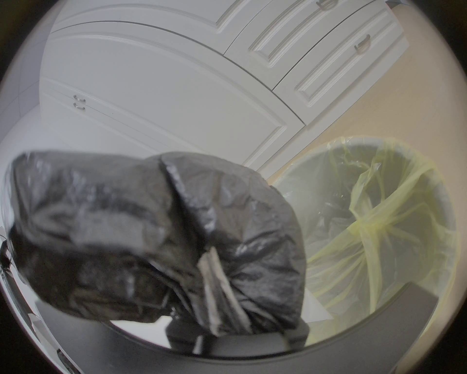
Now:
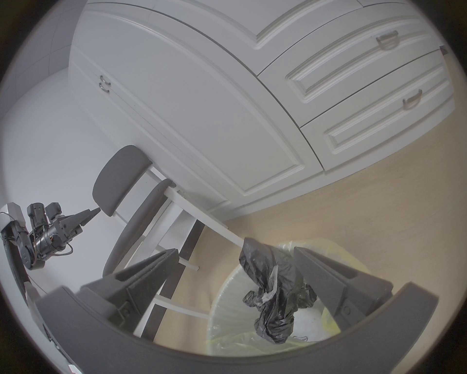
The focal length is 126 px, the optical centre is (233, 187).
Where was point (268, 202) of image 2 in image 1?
[263, 175]
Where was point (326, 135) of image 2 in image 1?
[297, 91]
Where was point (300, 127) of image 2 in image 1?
[273, 89]
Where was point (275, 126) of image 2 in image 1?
[250, 94]
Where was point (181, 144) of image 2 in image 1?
[165, 138]
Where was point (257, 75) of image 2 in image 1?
[224, 54]
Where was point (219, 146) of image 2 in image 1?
[202, 128]
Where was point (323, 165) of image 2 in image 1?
[303, 121]
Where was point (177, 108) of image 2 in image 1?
[155, 102]
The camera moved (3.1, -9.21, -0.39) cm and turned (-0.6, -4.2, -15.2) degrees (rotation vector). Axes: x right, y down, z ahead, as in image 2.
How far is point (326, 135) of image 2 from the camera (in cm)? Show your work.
In image 1: (297, 91)
Lens distortion: too large to triangulate
Depth by eye ≈ 30.0 cm
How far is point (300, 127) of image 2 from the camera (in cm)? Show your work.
In image 1: (273, 89)
Lens distortion: too large to triangulate
Depth by eye ≈ 31.3 cm
